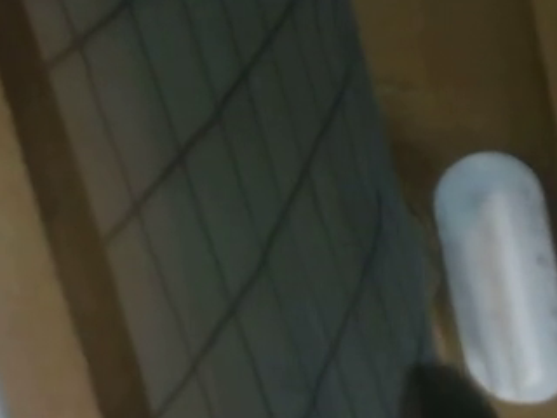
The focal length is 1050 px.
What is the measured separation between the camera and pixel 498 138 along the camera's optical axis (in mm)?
161

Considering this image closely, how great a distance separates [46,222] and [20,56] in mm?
33

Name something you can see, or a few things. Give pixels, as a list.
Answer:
- window [202, 246]

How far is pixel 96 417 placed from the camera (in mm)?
217

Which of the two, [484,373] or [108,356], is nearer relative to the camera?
[484,373]

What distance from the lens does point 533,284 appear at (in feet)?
0.529

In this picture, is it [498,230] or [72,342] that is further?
[72,342]

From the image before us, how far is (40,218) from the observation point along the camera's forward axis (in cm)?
21.0

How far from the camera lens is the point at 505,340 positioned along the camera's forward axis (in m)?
0.163

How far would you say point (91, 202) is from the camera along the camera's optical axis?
0.208 meters

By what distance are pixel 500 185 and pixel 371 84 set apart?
1.04 inches

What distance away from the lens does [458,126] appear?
0.164m

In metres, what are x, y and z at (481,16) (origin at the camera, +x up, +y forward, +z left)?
(0.028, 0.159, -0.029)

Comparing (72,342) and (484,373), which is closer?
(484,373)

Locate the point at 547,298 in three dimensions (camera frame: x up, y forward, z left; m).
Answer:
(-0.014, 0.162, -0.040)

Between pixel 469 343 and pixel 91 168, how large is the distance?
3.26 inches

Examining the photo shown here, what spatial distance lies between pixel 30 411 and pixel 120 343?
29 mm

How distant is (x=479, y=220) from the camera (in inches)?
6.36
